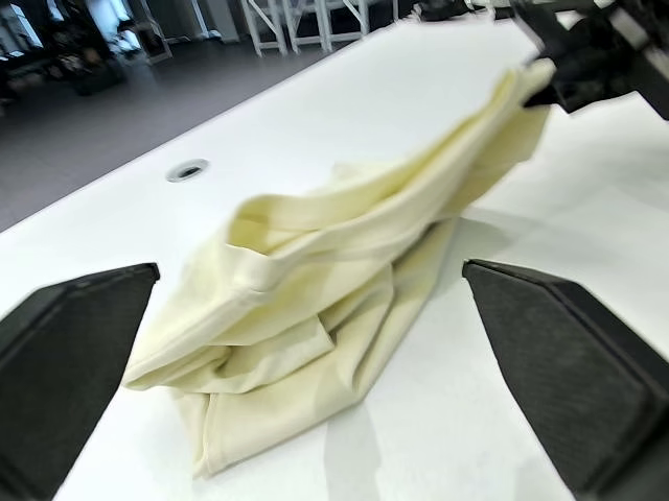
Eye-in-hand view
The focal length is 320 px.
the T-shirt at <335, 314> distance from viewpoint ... 20.6 cm
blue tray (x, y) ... Blue tray not visible
